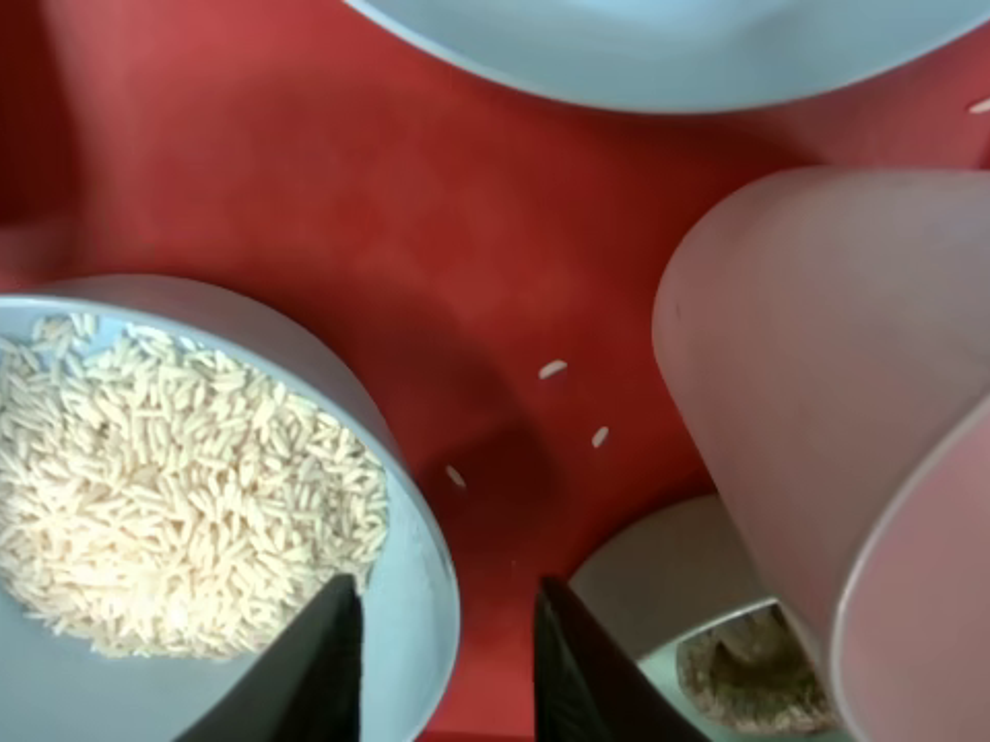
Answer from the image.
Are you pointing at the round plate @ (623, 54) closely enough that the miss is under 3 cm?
no
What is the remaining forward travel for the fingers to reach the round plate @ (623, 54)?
57 mm
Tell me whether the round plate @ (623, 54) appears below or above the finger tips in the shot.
above
